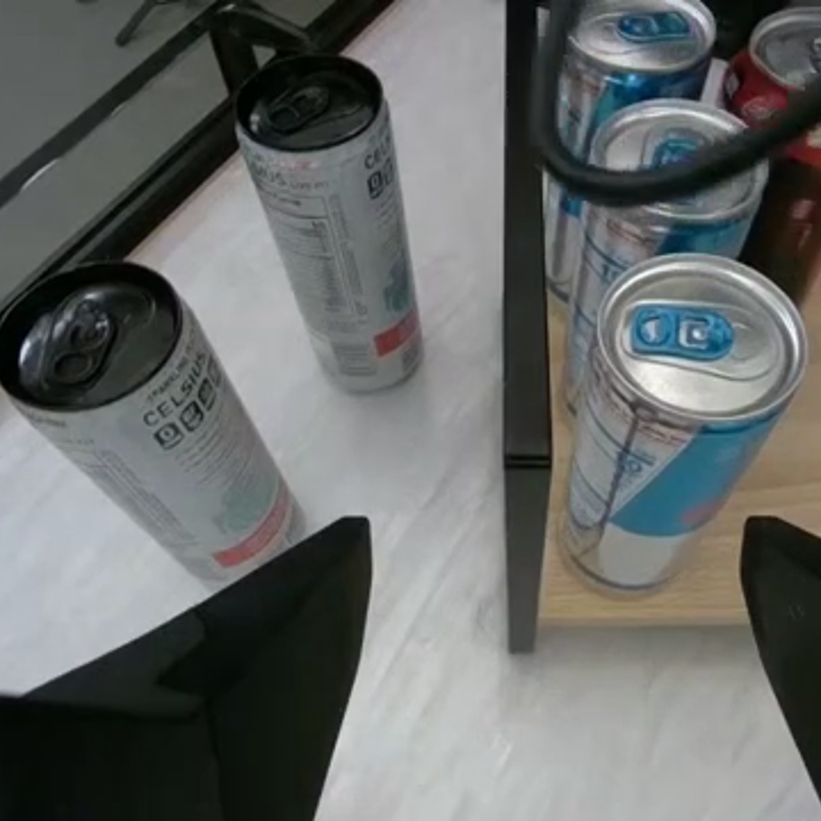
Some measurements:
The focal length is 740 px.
Measured sideways from the fingers, the position of the red cola can is 10.3 centimetres to the right.
The forward distance from the fingertips along the tool axis to the red cola can is 19.5 centimetres.
